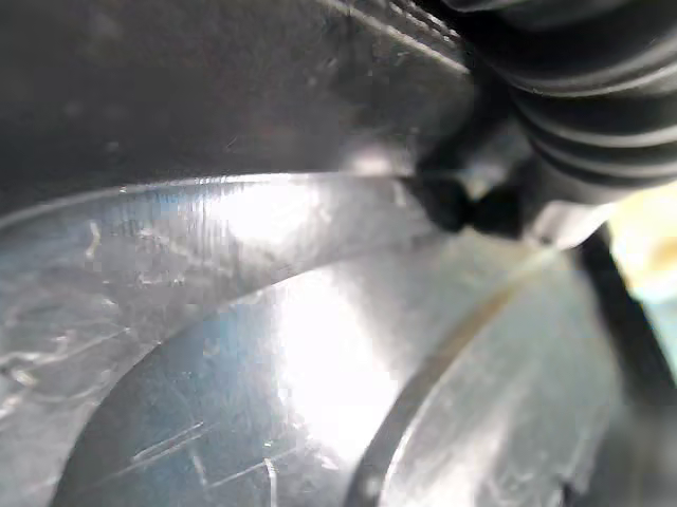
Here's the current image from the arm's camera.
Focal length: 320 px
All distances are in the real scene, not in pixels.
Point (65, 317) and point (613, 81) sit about twelve centimetres from each other.
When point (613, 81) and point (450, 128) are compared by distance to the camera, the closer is point (613, 81).
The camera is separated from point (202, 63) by seven centimetres.
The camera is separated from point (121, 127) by seven centimetres.
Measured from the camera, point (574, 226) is eleven centimetres away.
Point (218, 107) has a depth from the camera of eight centimetres.
